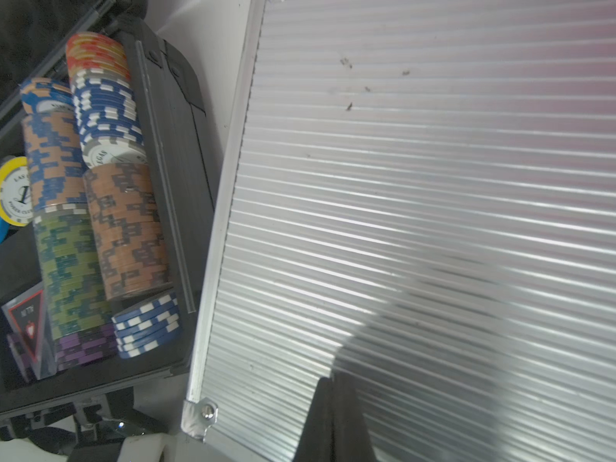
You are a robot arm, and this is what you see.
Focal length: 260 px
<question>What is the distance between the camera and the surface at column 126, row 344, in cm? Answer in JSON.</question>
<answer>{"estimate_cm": 13.1}</answer>
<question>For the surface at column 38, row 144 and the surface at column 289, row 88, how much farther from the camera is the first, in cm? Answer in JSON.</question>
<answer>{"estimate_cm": 5.8}</answer>
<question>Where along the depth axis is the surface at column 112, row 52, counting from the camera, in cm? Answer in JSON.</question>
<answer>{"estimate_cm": 15.0}</answer>
